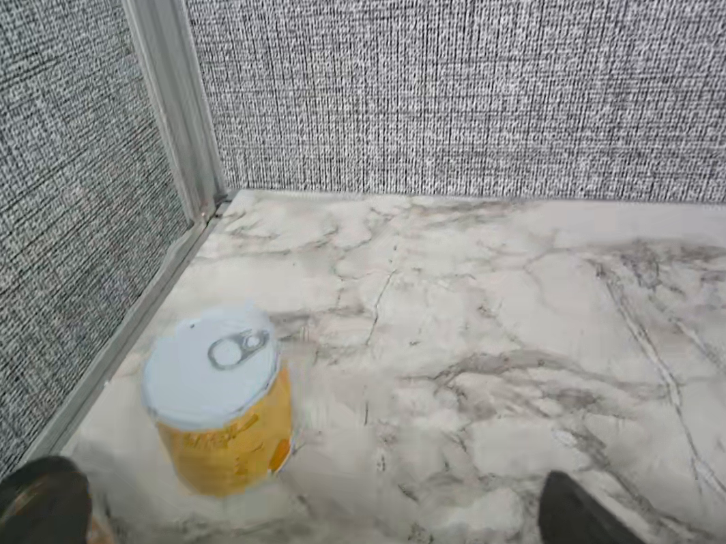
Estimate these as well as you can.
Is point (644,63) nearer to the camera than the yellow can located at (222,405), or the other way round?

yellow can located at (222,405)

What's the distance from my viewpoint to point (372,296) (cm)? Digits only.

35.7

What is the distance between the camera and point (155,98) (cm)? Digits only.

41.9

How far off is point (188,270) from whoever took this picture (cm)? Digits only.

39.0

